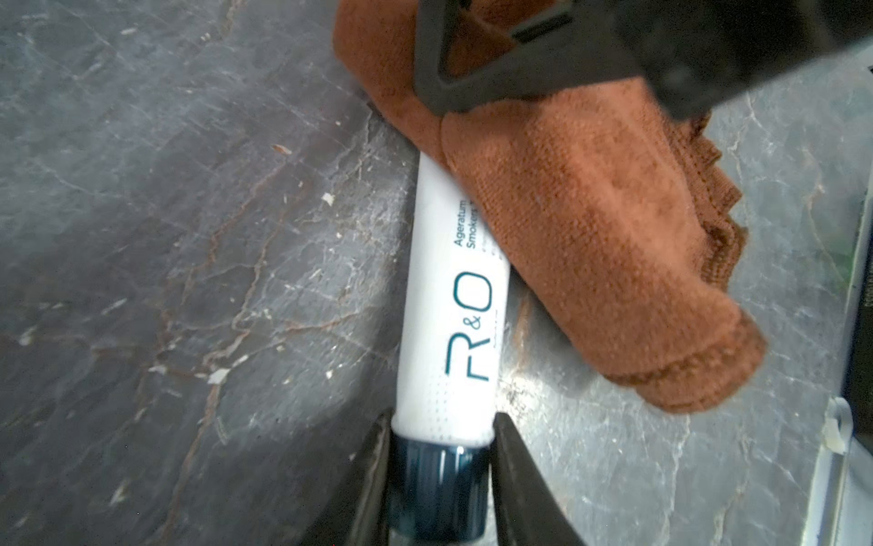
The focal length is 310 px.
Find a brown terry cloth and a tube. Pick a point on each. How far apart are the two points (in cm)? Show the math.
Brown terry cloth: pixel (598, 188), depth: about 9.6 cm
Tube: pixel (459, 264), depth: about 9.7 cm
Gap across the image: about 4.9 cm
Depth gap = 9.7 - 9.6 = 0.1 cm
Distance = sqrt(gap across the image^2 + depth gap^2) = sqrt(4.9^2 + 0.1^2) = 4.9 cm
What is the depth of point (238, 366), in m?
0.094
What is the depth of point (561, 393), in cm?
11.9
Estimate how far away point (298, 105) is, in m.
0.122
